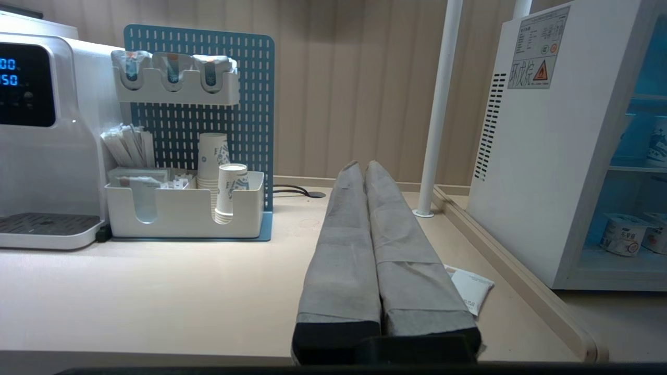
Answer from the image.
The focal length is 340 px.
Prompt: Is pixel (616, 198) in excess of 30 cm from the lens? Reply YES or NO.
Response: YES

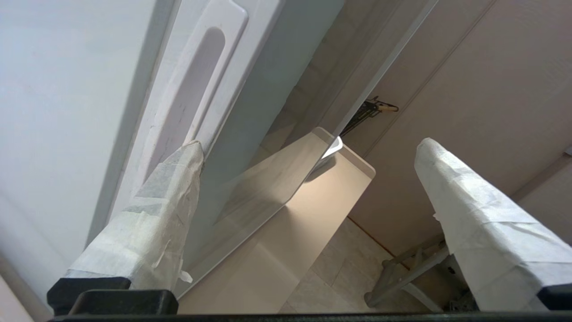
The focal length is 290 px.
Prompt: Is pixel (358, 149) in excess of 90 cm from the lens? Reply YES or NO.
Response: YES

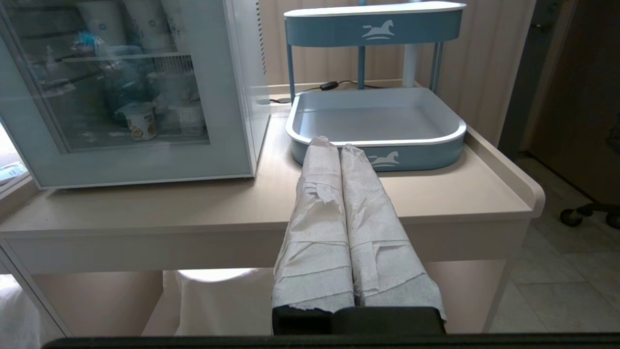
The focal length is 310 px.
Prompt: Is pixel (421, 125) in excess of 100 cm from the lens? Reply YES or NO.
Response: NO

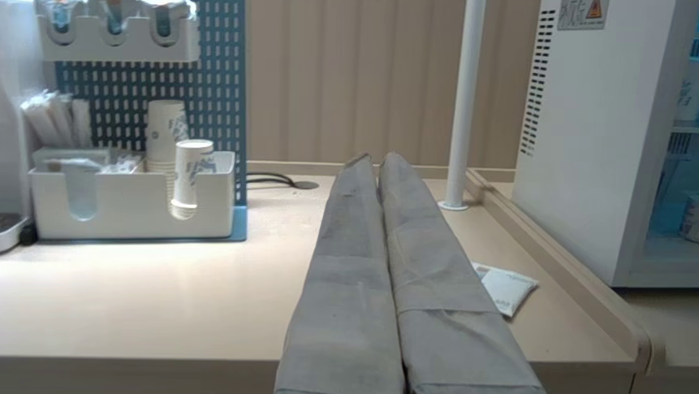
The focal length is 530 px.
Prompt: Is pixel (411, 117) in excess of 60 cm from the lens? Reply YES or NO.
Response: YES

